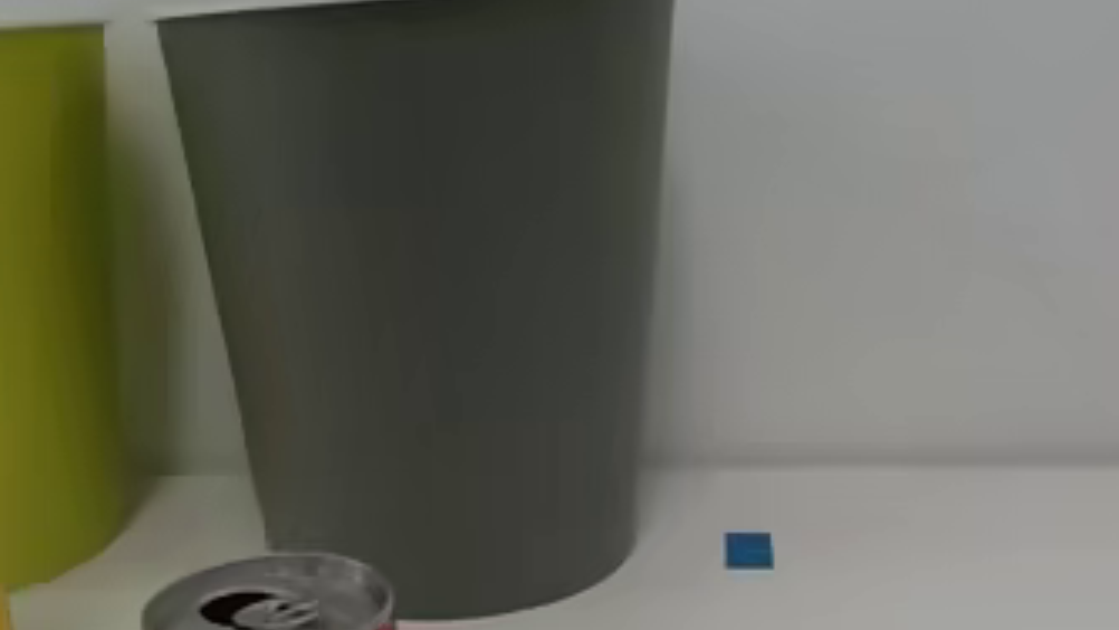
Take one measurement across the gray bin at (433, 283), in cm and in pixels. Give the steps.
True size ≈ 16.3 cm
Opposite edges: (223, 319), (647, 293)
Apparent size = √((647 - 223)² + (319 - 293)²) = 425 px
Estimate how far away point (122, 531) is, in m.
0.613
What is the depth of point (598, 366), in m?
0.490
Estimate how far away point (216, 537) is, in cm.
60.1
